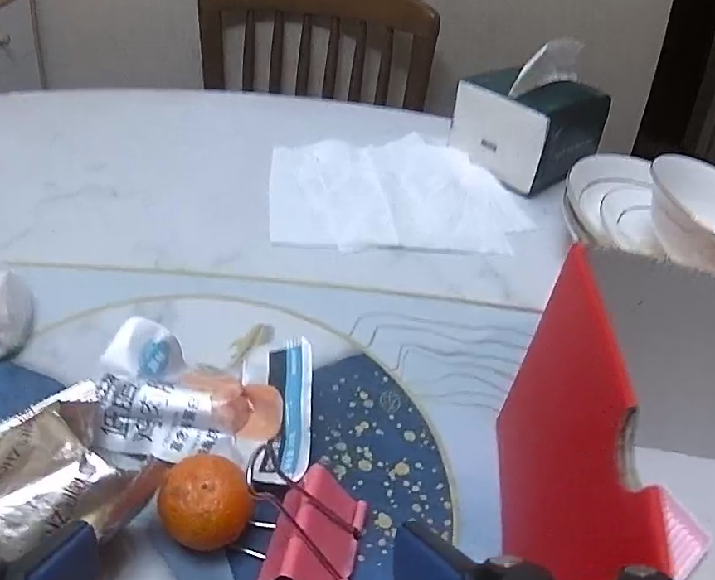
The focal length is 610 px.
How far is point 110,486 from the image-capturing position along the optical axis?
19.6cm

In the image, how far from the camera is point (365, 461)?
269 millimetres

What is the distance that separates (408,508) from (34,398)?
0.18 m

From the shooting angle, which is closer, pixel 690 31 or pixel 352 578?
pixel 352 578

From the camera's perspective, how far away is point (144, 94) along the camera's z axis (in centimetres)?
58.0

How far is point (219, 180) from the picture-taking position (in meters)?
0.45

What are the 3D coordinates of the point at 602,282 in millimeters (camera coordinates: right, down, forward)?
(101, -6, 241)

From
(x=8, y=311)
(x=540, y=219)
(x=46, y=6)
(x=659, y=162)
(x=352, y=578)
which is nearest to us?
(x=352, y=578)

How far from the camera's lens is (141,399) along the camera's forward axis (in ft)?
0.85

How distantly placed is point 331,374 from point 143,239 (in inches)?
6.40

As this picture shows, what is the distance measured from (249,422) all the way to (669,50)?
10.099 feet

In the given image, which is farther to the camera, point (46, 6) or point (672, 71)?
point (672, 71)

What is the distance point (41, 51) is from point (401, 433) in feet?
4.08

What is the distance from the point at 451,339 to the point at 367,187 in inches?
6.30

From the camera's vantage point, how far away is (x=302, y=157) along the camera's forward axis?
48.8 cm

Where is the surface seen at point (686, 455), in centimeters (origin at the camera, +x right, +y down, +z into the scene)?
(18.4, 8.1, 29.6)

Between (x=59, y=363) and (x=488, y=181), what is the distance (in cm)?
35.2

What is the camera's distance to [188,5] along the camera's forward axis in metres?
1.11

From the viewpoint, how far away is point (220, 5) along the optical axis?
3.524 feet

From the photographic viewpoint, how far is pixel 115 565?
0.21 metres

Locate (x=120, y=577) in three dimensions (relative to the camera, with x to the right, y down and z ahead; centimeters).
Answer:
(-8.9, 11.0, 20.6)

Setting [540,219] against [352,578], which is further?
[540,219]

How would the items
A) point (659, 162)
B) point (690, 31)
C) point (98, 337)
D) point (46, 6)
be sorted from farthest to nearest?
point (690, 31), point (46, 6), point (659, 162), point (98, 337)
